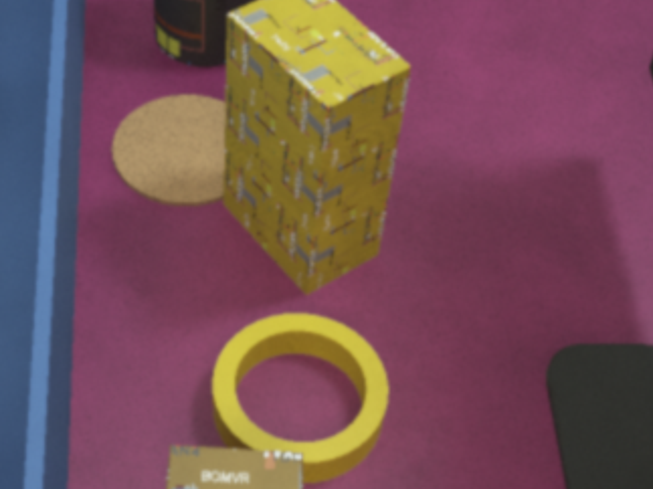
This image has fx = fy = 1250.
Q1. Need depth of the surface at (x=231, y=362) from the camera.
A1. 0.723 m

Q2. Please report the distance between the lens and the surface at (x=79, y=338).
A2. 0.754 m

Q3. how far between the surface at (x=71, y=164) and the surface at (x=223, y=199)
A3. 0.107 m

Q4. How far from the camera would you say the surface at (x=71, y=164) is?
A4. 0.774 m

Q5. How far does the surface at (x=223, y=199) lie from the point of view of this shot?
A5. 0.826 m

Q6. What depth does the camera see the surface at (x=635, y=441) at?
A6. 0.730 m

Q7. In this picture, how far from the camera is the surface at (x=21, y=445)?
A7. 0.701 m

